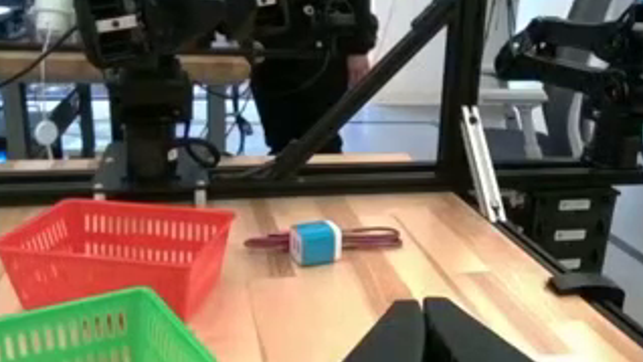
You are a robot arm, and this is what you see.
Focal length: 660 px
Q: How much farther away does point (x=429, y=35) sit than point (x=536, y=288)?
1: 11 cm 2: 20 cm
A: 2
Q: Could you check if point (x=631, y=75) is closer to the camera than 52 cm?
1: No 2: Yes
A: 1
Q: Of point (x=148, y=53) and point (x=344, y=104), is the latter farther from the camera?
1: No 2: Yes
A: 2
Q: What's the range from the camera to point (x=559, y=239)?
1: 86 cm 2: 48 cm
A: 1
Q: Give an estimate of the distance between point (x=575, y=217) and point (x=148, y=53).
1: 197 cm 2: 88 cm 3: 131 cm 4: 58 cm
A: 4
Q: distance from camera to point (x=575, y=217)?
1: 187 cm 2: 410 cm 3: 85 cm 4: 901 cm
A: 3
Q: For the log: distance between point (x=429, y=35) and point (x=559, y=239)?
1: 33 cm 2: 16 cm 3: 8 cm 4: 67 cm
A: 1
